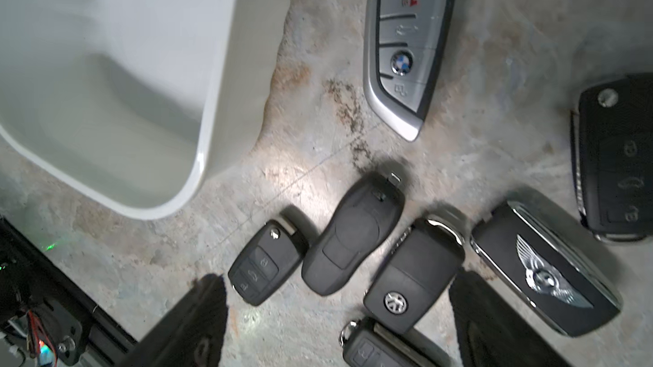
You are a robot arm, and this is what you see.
Question: The round-badge flip key at 409,280 on the left side of the tool?
(A) Yes
(B) No
Answer: B

Question: The winged-badge key at 545,270 on the left side of the tool?
(A) No
(B) Yes
Answer: A

Question: The silver key at 409,47 on the left side of the tool?
(A) No
(B) Yes
Answer: A

Question: The small three-button key at 262,267 on the left side of the tool?
(A) No
(B) Yes
Answer: B

Question: The smooth oval key at 351,240 on the left side of the tool?
(A) No
(B) Yes
Answer: A

